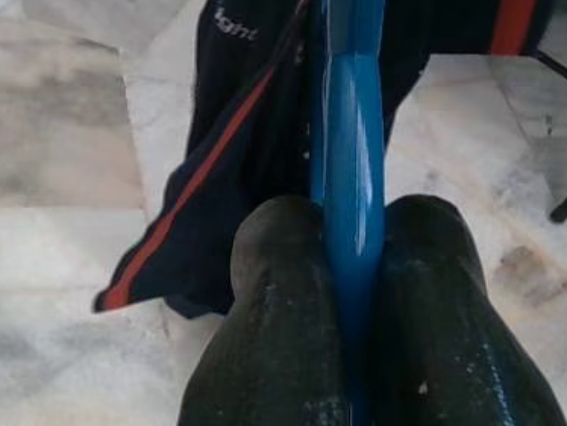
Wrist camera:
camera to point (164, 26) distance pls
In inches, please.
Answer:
Somewhere near 38.7 in.
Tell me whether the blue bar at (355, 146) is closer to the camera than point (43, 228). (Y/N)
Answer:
Y
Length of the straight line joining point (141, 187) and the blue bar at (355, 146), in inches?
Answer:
About 31.1 in apart.
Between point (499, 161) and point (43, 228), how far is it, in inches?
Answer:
It comes to 26.9 in.
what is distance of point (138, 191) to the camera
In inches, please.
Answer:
I'd say 33.3 in.
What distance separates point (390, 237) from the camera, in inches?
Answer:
That's 3.2 in.
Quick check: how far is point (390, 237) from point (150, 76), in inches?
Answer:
Estimated: 35.7 in.
